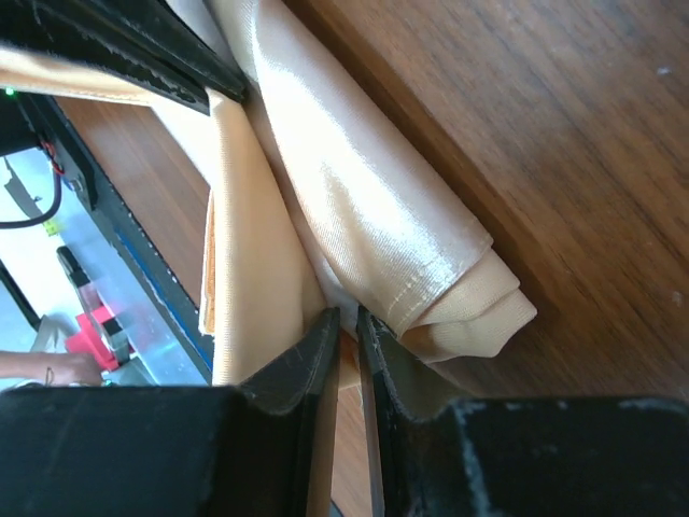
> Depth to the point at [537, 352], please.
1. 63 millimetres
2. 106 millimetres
2
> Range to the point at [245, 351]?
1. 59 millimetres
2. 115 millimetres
2
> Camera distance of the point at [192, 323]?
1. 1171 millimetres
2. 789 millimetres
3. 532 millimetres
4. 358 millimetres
4
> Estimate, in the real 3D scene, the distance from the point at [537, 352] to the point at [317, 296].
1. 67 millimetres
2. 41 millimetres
1
